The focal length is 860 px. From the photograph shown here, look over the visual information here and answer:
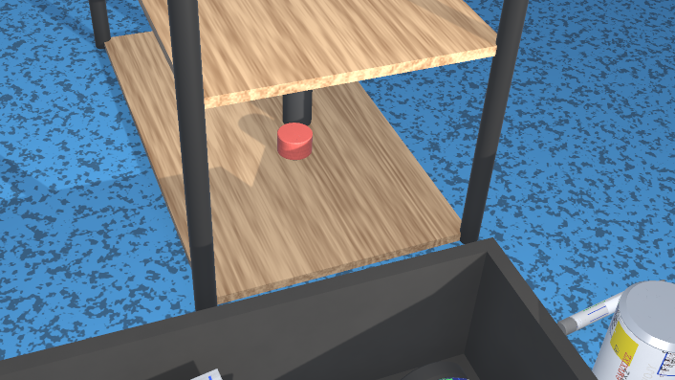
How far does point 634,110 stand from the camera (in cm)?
98.8

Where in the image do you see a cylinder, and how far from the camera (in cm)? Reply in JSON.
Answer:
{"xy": [294, 141], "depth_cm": 86.1}

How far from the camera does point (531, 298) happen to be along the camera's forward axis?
23.27 inches

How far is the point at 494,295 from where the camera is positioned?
0.63 meters

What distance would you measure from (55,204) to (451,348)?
39.6 centimetres

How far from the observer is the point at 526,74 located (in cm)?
103.6

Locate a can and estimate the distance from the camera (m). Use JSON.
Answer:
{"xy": [653, 352], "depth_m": 0.568}

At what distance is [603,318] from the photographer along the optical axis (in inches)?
29.16

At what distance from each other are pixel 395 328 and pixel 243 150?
31.0 cm

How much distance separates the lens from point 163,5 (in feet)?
2.27

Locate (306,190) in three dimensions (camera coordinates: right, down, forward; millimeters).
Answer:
(-30, 0, 838)

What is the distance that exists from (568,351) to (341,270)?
0.26 m

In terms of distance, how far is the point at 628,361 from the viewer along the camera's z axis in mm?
587

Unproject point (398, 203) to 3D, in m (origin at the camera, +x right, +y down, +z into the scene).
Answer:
(0.059, 0.013, 0.829)

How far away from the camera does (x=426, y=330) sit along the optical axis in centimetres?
66.0

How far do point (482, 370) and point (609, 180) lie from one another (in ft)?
1.02
